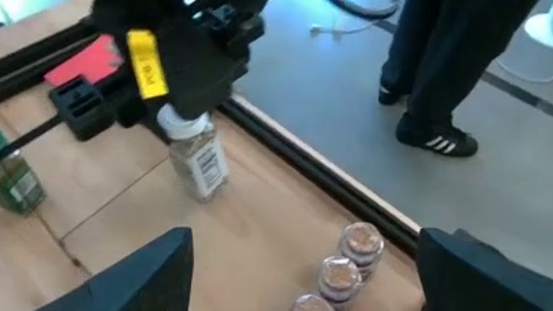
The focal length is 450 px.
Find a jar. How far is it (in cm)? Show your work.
Location: (197, 156)
Edges: (171, 157), (219, 140)
Size in the image = √((219 - 171)² + (157 - 140)²) = 51 px
True size ≈ 4.9 cm
Depth = focal length × true size / size in the image = 450 × 4.9 / 51 = 43.2 cm
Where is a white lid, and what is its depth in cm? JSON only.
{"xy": [179, 134], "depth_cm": 40.1}
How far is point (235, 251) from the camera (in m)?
0.453
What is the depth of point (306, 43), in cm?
209.6
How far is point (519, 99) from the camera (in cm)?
182.9
